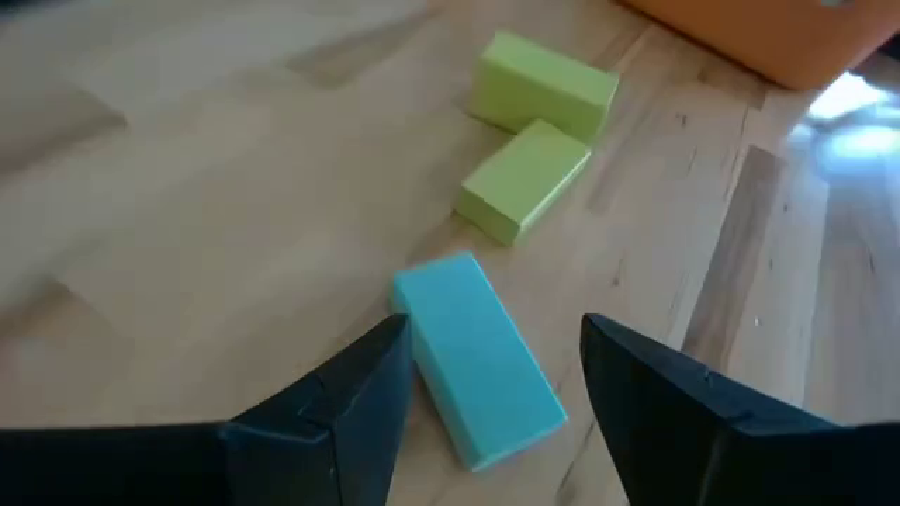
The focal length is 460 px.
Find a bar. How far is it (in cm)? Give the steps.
Position in the image: (523, 179)
Edges: (495, 153), (549, 205)
Span in the image = √((549 - 495)² + (205 - 153)²) = 75 px
Real span ≈ 3.0 cm
Distance from the camera = focal length × real span / span in the image = 460 × 3.0 / 75 = 18.4 cm
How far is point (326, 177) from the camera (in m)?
0.181
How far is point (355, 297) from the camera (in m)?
0.152
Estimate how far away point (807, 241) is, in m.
0.209
